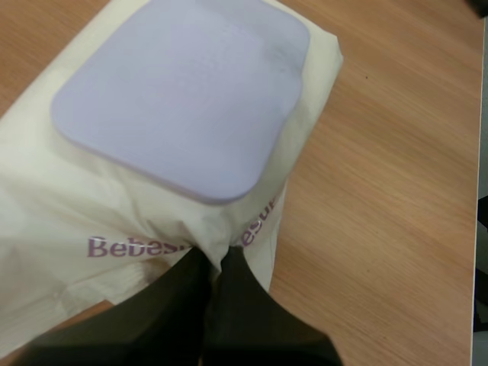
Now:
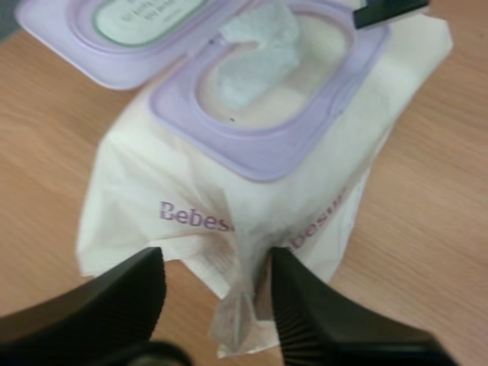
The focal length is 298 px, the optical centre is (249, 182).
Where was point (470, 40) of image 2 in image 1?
[361, 78]
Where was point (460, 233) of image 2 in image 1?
[346, 253]
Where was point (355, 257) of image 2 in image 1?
hidden
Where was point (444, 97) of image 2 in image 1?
[339, 125]
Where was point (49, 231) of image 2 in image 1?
out of view
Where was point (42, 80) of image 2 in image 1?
out of view
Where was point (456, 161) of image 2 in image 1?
[346, 184]
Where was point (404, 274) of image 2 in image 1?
[294, 294]
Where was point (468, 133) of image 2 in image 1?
[357, 159]
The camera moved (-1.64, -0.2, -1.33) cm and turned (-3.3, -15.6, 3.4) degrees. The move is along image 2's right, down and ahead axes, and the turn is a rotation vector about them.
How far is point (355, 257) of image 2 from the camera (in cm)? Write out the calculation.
In image 1: hidden, so can't triangulate
Depth by eye: about 17.7 cm
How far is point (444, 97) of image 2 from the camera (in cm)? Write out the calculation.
In image 1: (339, 125)
Lens distortion: small
Without the rotation = (339, 125) rotated by (3.3, 15.6, -3.4) degrees = (435, 89)
Disparity in x = 435 - 444 = -9 px, too small to triangulate
Depth by eye: about 22.5 cm
